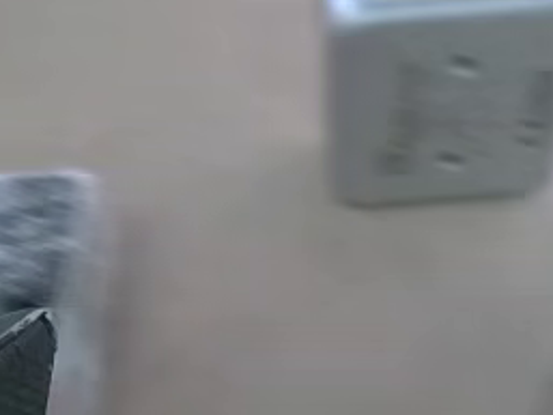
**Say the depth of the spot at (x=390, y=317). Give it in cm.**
Depth: 13.3 cm.

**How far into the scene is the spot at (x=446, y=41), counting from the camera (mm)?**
Somewhere near 139 mm.

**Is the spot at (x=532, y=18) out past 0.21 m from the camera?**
nope

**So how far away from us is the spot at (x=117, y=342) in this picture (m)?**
Depth: 0.133 m.

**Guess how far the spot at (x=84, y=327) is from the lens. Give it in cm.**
Close to 12.7 cm.

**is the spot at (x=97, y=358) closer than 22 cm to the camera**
yep

